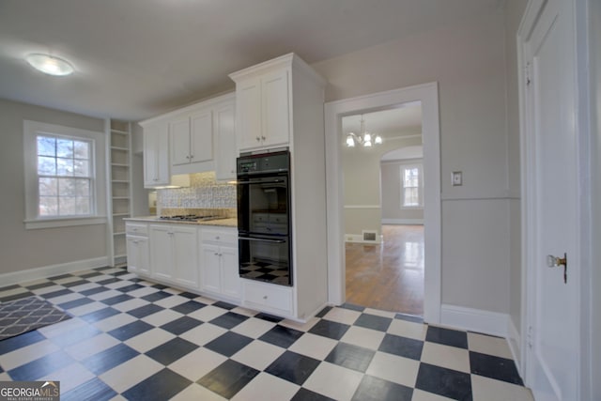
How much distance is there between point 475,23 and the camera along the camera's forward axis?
219 centimetres

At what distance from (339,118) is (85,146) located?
456cm

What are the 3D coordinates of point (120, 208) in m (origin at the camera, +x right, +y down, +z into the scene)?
(-3.37, 0.14, 4.89)

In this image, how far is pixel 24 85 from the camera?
331cm

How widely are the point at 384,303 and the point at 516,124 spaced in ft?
6.62

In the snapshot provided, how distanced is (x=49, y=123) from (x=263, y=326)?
15.3 ft

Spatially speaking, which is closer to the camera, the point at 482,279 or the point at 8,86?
the point at 482,279

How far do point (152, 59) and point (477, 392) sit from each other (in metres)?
3.93

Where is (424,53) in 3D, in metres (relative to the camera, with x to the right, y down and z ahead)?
(1.14, -1.34, 2.39)

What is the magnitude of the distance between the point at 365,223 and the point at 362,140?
2.13 m

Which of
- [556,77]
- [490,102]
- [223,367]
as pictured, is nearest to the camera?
[556,77]

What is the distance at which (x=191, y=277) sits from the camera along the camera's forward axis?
3.15m

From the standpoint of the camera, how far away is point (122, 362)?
1880 mm

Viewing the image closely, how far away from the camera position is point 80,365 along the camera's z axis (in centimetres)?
185

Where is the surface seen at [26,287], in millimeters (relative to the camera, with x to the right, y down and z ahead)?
(-3745, 1195, 3572)

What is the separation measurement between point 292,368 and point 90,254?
460 cm

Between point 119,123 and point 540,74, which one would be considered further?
point 119,123

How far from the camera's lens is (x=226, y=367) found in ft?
5.93

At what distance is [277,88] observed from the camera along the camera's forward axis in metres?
2.41

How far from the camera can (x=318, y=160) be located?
2754 millimetres

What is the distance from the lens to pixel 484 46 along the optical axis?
2.17 m

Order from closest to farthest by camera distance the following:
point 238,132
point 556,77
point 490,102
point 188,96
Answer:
point 556,77 < point 490,102 < point 238,132 < point 188,96
